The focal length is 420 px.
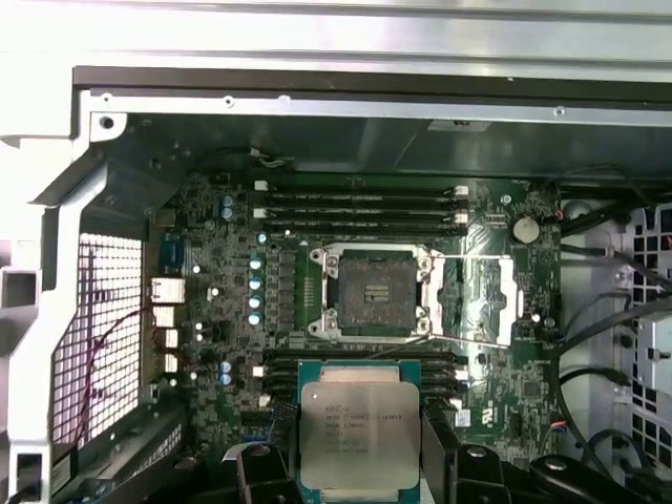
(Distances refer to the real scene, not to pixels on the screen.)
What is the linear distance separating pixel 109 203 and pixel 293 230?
13.7 centimetres

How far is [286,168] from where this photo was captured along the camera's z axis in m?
0.31

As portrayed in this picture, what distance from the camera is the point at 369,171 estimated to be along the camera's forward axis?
0.31m

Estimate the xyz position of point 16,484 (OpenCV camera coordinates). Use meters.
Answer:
(-0.127, 0.091, 0.165)

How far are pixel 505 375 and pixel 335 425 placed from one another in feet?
0.72

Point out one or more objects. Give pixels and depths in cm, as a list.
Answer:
- socket (376,292): 31.7 cm
- cpu (360,425): 14.7 cm

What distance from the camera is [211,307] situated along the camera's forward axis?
1.037 feet

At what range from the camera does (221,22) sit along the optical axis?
0.34m

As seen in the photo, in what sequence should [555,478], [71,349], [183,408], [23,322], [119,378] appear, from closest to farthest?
[555,478] → [71,349] → [119,378] → [183,408] → [23,322]

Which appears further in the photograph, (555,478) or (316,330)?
(316,330)

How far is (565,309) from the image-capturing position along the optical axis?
0.34 m

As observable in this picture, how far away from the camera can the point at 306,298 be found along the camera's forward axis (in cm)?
31.7

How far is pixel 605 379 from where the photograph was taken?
334 mm

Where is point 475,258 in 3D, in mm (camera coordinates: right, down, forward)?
(109, 2, 320)

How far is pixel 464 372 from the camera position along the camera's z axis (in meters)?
0.30

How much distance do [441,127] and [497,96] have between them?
0.05 metres

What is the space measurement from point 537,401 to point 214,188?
0.30 metres

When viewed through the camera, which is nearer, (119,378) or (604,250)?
(119,378)
